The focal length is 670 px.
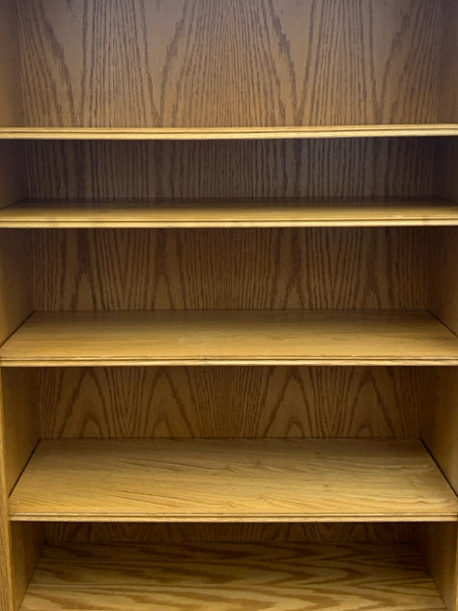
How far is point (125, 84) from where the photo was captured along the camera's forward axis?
1650mm

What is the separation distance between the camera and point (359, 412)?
1914 mm

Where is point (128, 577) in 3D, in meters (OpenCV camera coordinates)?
(-0.27, 0.74, 1.85)

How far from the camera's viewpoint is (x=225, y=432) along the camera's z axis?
1925mm

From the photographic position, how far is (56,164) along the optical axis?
171 cm

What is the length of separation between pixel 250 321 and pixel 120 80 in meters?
0.69

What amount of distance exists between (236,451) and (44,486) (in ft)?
1.68

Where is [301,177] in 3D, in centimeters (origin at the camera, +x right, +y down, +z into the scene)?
(19, -34, 174)

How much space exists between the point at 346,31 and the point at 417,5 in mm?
182

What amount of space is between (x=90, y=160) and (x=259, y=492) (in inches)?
36.9

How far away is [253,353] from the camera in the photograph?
58.4 inches

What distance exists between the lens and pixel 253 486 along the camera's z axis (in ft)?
5.50

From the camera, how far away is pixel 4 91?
1.51m

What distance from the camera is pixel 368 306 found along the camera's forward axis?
6.00ft

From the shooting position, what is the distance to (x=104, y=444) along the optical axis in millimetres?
1883

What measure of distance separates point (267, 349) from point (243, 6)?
85 centimetres

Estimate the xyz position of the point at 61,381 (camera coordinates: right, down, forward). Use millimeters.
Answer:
(-469, 212, 1868)

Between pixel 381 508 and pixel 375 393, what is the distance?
0.38 m
